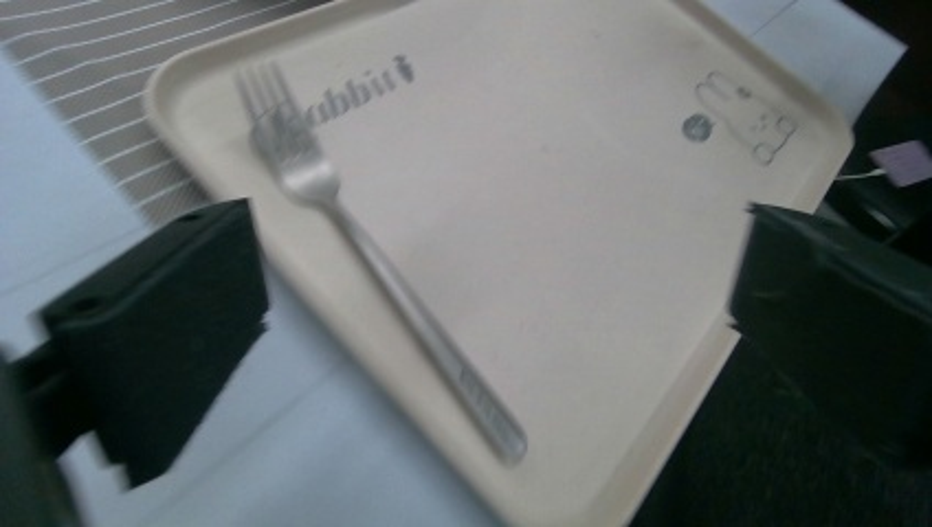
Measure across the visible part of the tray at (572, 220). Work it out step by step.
Physical span: about 28.1 cm
Opposite edges: (235, 35), (737, 334)
Apparent span = sqrt((737 - 235)^2 + (334 - 35)^2) = 584 px
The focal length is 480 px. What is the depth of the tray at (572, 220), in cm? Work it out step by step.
Distance = focal length * physical span / apparent span = 480 * 28.1 / 584 = 23.1 cm
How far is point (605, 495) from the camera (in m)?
0.179
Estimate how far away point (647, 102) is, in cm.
30.8
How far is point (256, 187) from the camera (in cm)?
20.2
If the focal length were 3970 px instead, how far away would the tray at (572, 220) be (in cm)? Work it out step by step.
Distance = focal length * physical span / apparent span = 3970 * 28.1 / 584 = 191.0 cm
